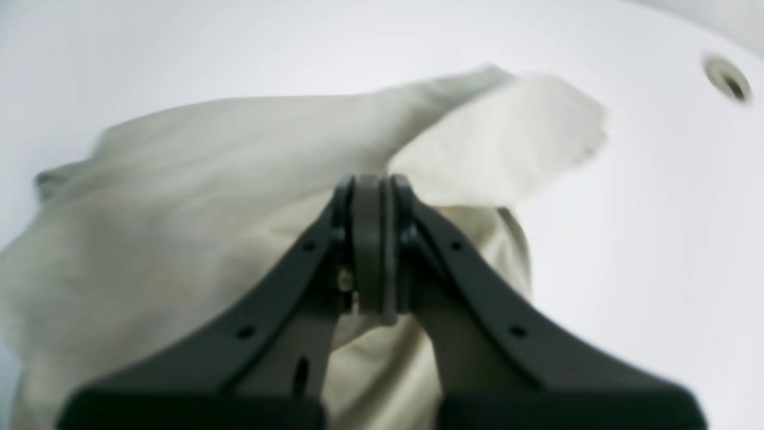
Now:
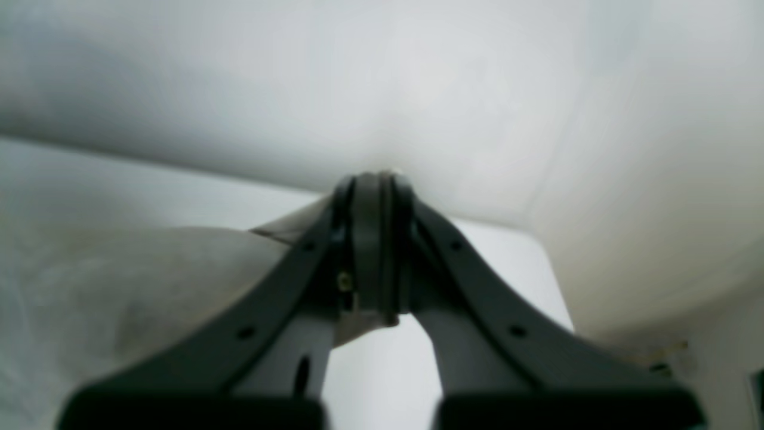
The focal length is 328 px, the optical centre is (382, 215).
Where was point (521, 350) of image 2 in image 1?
on the gripper
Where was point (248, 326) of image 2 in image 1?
on the gripper
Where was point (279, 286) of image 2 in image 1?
on the gripper
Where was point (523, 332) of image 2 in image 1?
on the gripper
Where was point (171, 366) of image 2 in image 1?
on the gripper
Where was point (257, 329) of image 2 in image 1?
on the gripper
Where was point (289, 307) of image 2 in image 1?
on the gripper
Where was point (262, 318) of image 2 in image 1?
on the gripper
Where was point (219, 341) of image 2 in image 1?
on the gripper
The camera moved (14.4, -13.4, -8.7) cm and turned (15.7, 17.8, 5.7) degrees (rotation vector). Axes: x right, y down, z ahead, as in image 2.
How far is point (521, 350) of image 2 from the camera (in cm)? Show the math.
Match in image 1: it moves with the camera, so can't triangulate
Depth by eye ≈ 5.5 cm
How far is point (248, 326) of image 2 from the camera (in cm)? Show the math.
Match in image 1: it moves with the camera, so can't triangulate
Depth by eye ≈ 6.1 cm
